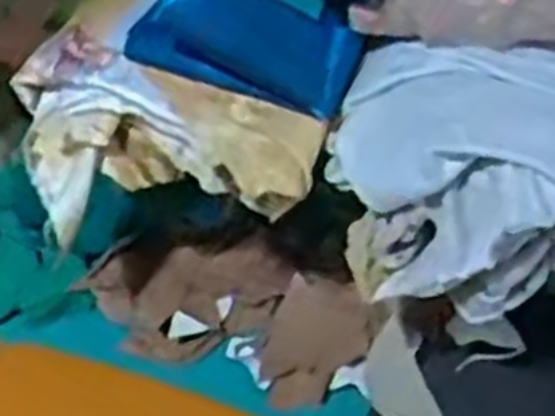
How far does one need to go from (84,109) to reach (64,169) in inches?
2.21

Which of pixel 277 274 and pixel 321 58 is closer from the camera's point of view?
pixel 321 58

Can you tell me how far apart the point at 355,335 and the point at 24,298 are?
1.095 ft

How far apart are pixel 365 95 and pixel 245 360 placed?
0.327m

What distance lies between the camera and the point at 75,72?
768mm

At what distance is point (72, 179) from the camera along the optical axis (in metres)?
0.796

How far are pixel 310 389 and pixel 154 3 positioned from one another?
1.239 ft

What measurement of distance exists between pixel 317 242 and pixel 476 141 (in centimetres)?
36.3

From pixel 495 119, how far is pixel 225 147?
19.4 cm

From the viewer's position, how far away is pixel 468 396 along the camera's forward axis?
0.904 metres

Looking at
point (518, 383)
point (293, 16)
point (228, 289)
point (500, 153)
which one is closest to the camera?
point (500, 153)

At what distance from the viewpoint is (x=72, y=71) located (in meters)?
0.771

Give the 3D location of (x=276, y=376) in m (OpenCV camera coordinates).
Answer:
(-0.001, 0.154, 0.937)

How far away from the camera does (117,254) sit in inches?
40.01

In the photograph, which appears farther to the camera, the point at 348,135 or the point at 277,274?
the point at 277,274

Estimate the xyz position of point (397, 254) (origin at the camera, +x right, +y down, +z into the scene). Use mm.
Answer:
(88, 34, 753)

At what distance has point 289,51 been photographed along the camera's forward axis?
2.398 ft

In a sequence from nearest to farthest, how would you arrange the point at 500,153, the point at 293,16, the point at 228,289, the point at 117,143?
the point at 500,153 < the point at 293,16 < the point at 117,143 < the point at 228,289

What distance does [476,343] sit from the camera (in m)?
0.958

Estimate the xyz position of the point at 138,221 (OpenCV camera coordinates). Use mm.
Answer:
(-138, 13, 1022)

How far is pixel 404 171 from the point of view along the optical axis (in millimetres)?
698

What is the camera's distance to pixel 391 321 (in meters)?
0.935
